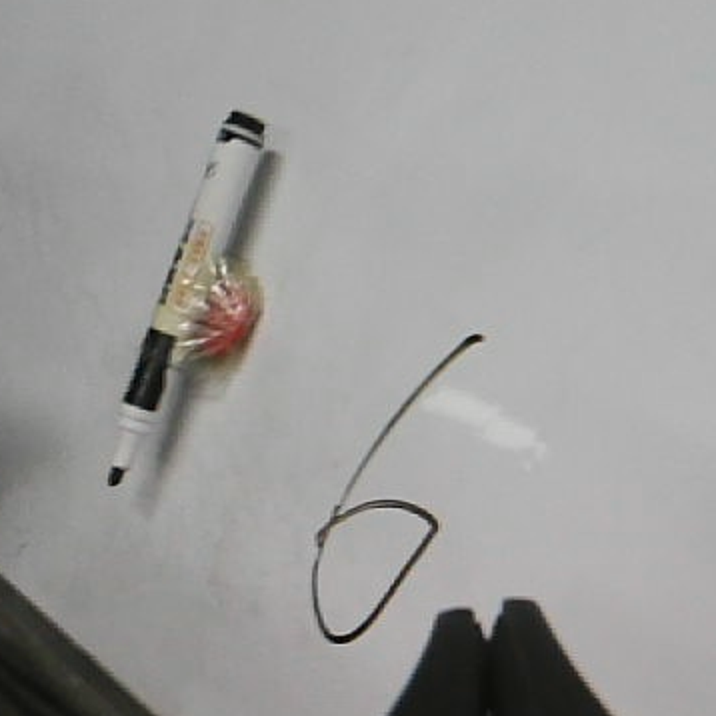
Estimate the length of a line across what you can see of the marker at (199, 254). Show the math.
Physical size ≈ 14.2 cm
Opposite edges: (116, 484), (250, 116)
Size in pixels = √((250 - 116)² + (484 - 116)²) = 392 px
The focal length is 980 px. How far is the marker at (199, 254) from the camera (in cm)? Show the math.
Distance = focal length × physical size / size in pixels = 980 × 14.2 / 392 = 35.5 cm
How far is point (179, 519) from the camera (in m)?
0.369
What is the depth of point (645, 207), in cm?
27.1
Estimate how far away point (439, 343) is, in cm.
30.9
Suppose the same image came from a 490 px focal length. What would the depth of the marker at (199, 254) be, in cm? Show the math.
Distance = focal length × physical size / size in pixels = 490 × 14.2 / 392 = 17.8 cm
